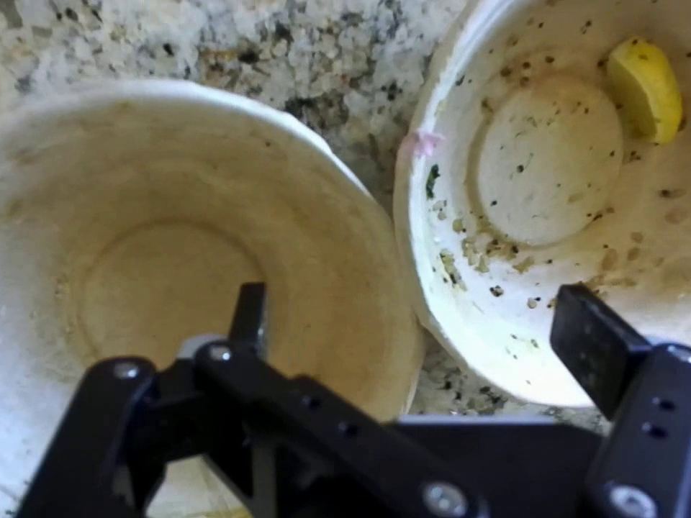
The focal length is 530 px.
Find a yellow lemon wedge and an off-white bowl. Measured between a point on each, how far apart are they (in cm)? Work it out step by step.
Yellow lemon wedge: at (642, 78), depth ~ 24.1 cm
Off-white bowl: at (142, 193), depth ~ 21.9 cm
Gap across the image ~ 22.8 cm
Depth gap = 24.1 - 21.9 = 2.2 cm
Straight-line distance = sqrt(gap across the image**2 + depth gap**2) = sqrt(22.8**2 + 2.2**2) = 22.9 cm
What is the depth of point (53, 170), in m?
0.188
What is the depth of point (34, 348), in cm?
22.4
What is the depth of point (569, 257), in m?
0.283
